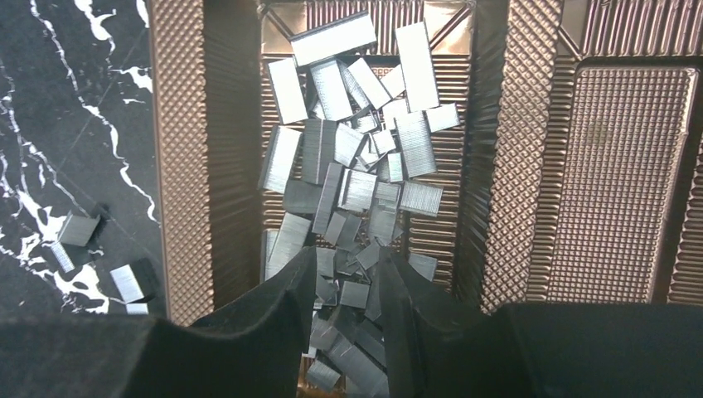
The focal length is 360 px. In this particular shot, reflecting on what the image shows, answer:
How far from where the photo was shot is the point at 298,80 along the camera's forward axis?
0.157 m

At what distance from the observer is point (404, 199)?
15.8cm

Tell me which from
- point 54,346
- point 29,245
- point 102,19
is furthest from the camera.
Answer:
point 29,245

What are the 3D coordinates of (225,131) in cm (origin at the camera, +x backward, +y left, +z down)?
(-13.5, 4.7, -2.7)

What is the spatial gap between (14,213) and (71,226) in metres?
0.048

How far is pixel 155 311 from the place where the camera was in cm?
19.4

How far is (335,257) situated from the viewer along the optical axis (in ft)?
0.552

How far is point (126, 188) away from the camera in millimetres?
186

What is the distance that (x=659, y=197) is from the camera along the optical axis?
0.486 feet

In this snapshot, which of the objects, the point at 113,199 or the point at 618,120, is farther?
the point at 113,199

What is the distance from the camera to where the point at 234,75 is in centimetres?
13.9

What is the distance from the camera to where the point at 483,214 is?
123 mm

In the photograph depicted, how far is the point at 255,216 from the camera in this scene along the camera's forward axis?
0.534 feet

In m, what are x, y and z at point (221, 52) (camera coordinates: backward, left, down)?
(-0.130, 0.047, -0.055)

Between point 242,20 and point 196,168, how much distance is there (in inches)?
2.53

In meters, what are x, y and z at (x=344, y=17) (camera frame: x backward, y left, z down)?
(-0.151, 0.003, -0.078)

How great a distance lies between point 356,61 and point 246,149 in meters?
0.059

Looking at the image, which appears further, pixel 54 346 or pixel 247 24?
pixel 247 24

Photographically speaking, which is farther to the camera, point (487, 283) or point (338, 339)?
point (338, 339)

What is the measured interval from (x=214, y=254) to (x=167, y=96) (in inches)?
2.30

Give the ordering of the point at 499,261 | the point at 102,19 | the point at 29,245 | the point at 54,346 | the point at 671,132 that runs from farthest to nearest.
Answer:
the point at 29,245, the point at 102,19, the point at 671,132, the point at 499,261, the point at 54,346

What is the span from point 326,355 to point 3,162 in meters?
0.202

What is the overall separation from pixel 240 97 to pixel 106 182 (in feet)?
0.326
